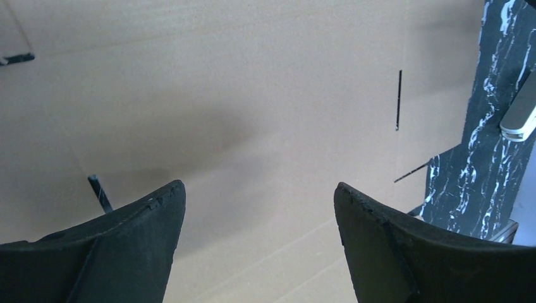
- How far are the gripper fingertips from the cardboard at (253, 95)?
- Approximately 0.064 m
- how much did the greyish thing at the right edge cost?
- Can't tell from the photo.
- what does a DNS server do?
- It translates domain names into IP addresses.
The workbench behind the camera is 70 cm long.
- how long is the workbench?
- 70 cm
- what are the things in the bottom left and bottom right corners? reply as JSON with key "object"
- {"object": "gripper fingers"}
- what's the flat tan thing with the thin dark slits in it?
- It looks like a large piece of cardboard.
